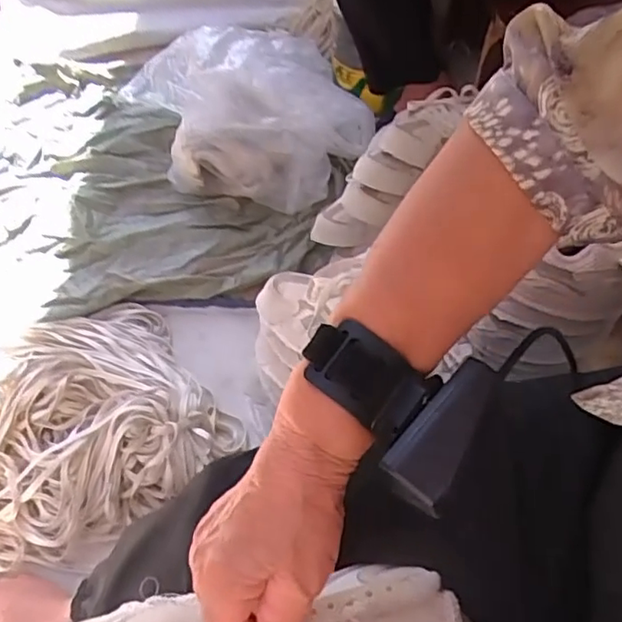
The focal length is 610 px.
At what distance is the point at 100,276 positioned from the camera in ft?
3.250

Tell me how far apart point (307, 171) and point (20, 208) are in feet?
1.742

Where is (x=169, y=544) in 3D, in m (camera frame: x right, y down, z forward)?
(-0.099, 0.164, 0.427)

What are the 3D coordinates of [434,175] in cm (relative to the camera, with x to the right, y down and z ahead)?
(5.8, -6.4, 28.4)

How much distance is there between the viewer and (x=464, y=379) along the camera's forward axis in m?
0.285

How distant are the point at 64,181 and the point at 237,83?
382mm

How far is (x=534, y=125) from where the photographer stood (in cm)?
26.3

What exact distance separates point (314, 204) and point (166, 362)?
0.412 m

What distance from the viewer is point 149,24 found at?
196.3 cm

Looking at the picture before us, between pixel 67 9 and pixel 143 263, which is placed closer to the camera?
pixel 143 263

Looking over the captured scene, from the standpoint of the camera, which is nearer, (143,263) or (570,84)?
(570,84)

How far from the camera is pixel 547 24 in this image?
259 mm

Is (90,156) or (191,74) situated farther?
(90,156)

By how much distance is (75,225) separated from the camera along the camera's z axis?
1074 millimetres

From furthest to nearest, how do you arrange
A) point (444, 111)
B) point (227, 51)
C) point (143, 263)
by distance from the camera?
point (227, 51) > point (143, 263) > point (444, 111)

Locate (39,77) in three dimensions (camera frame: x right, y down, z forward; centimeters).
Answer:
(-61.5, -52.9, 138.2)

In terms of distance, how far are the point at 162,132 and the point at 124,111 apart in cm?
9.2

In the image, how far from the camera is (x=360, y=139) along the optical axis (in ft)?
3.816

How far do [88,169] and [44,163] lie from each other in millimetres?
117

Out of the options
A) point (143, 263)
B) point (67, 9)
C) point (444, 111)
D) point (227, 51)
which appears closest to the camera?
point (444, 111)

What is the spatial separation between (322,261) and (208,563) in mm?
777

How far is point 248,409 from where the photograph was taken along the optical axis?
0.844 m

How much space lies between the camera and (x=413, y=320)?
28.5 cm
